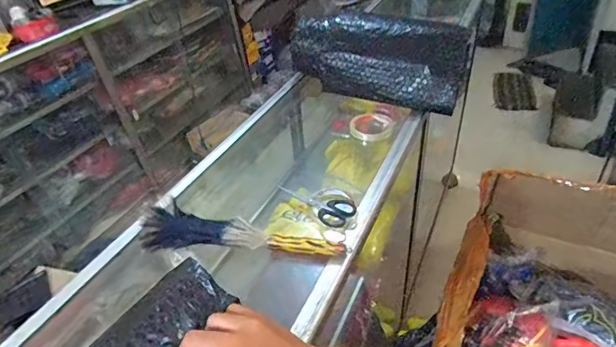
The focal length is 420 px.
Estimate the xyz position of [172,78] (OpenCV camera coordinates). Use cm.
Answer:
(-80.9, -57.1, 252.7)

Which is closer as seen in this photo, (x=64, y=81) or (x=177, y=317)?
(x=177, y=317)

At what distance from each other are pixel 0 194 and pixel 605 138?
3.03 meters

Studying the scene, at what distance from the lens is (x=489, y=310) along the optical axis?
3.004ft

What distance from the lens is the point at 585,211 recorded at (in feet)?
3.07

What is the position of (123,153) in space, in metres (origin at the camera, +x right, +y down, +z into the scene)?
(-0.913, -0.099, 2.109)

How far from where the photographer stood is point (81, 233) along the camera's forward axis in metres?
2.06

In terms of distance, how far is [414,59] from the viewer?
94.3 centimetres

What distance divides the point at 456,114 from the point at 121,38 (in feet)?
5.78

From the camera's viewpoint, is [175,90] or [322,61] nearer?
[322,61]

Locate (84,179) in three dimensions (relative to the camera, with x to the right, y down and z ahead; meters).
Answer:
(-1.045, 0.025, 2.003)

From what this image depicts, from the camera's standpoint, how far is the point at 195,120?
270.5 cm

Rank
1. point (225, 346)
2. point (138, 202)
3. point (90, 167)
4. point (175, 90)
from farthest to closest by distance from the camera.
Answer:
point (175, 90) → point (138, 202) → point (90, 167) → point (225, 346)

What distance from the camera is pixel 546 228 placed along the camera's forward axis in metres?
1.02

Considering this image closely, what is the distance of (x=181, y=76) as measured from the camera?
2571 millimetres

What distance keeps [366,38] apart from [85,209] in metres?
1.69

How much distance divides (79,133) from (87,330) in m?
0.84

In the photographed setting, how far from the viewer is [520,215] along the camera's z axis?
40.64 inches

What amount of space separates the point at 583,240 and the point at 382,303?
0.72 m

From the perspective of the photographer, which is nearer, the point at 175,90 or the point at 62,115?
the point at 62,115

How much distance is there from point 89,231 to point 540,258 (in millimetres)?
1964

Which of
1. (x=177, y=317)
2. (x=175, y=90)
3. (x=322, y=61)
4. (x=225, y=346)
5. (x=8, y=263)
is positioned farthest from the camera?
(x=175, y=90)

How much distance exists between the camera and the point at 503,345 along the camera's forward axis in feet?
2.75
